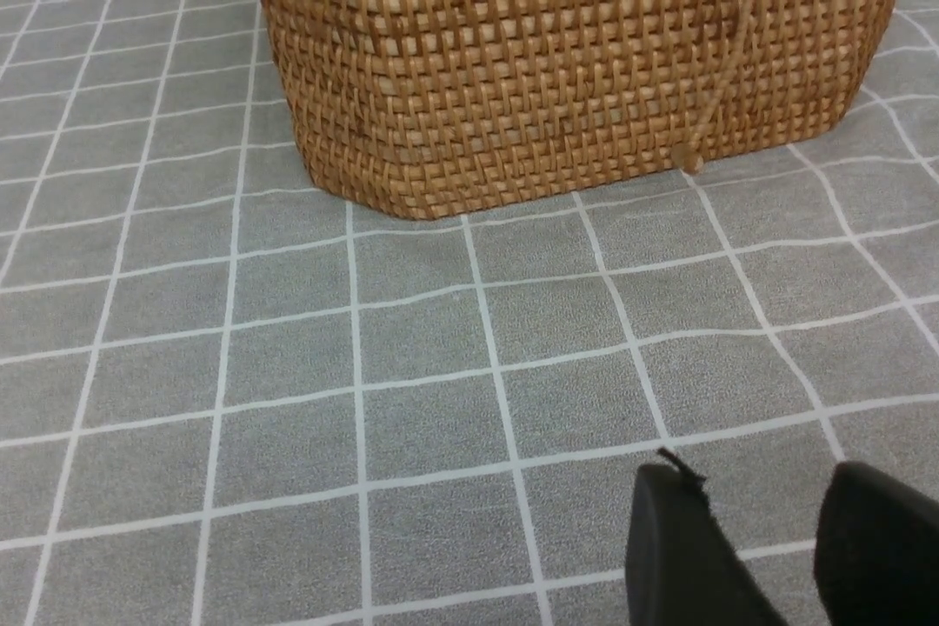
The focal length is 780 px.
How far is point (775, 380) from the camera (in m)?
0.257
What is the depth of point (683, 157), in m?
0.331
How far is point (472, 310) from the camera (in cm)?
28.9
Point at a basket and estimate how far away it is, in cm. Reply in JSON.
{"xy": [476, 105], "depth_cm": 29.3}
